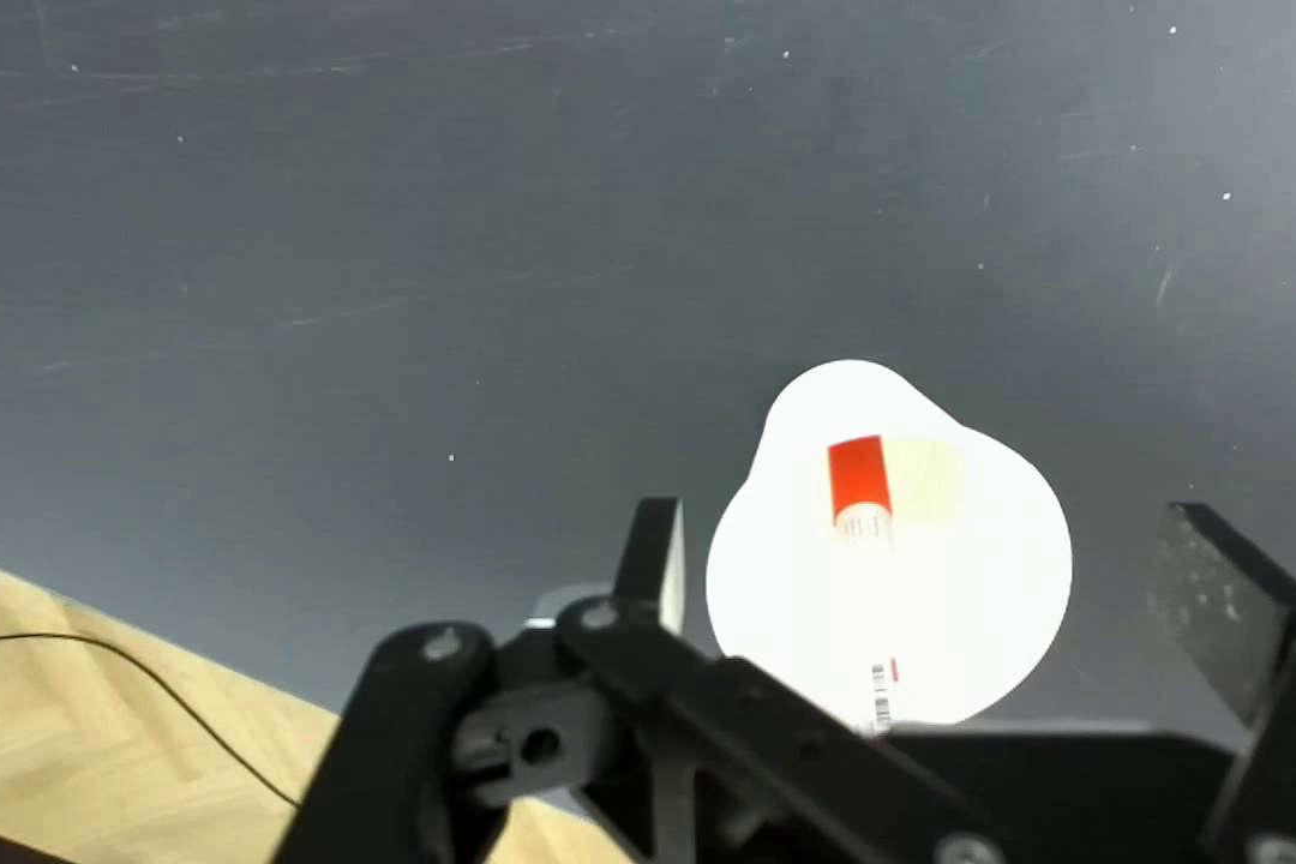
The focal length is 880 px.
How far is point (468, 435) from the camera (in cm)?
32.1
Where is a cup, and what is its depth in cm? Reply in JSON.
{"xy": [983, 589], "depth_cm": 24.9}
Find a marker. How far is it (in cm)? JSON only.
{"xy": [861, 473], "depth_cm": 27.1}
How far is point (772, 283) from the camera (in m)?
0.30
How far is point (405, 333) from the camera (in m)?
0.31
